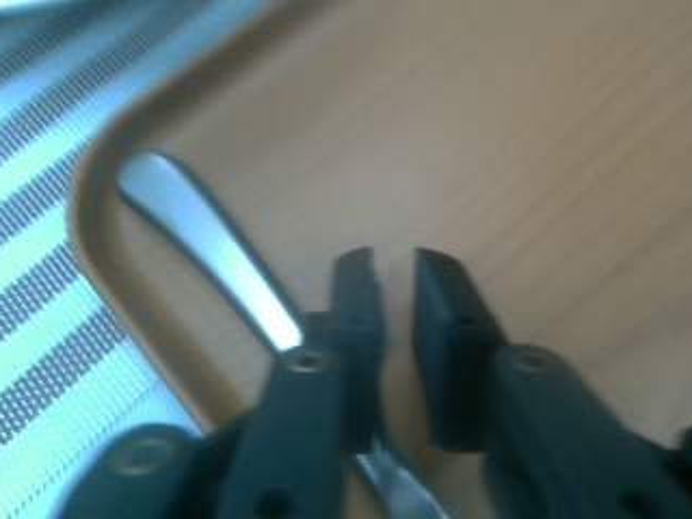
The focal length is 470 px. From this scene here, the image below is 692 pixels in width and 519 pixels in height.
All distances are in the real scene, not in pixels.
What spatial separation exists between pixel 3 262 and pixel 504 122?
148 mm

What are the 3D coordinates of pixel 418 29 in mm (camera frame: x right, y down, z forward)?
(22, -71, 145)

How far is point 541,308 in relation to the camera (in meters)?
0.12

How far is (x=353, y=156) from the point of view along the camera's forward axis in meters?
0.13

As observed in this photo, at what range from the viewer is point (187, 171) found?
0.13 m

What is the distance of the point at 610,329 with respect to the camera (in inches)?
4.74

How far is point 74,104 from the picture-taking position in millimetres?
143

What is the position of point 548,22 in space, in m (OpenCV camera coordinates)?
(0.063, -0.074, 0.146)

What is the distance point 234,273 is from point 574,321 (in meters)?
0.09

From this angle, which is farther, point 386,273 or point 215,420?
point 386,273

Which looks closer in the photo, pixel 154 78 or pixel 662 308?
pixel 662 308

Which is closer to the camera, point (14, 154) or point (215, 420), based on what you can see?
point (215, 420)

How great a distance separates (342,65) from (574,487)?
127 mm

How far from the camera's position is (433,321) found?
0.08 metres

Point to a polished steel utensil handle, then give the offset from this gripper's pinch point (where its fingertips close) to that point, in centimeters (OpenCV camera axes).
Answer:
[215, 245], offset (-4.5, -1.1, 1.0)

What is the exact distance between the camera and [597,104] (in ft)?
0.45

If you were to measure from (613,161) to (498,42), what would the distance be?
50mm

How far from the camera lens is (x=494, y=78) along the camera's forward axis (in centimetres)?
14.0
